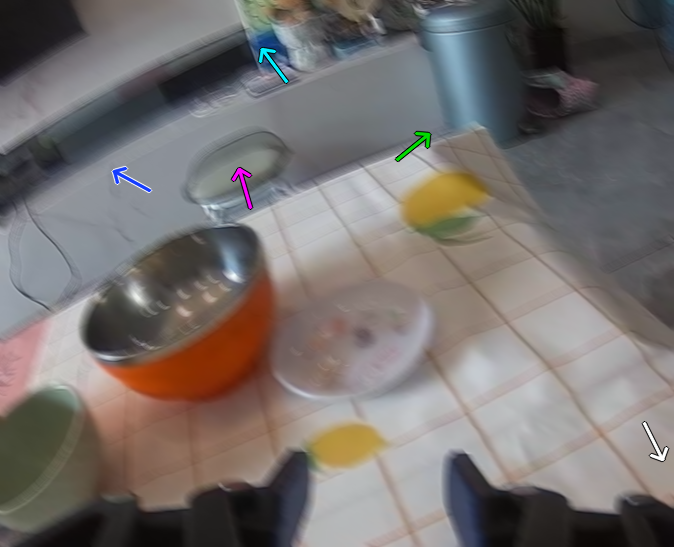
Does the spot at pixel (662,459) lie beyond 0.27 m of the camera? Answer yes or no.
no
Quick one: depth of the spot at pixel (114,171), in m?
I'd estimate 1.40 m.
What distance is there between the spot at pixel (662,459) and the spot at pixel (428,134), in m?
1.47 m or so.
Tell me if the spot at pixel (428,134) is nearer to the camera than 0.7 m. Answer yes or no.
no
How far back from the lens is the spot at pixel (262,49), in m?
About 1.56 m.
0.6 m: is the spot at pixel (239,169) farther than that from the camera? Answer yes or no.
yes
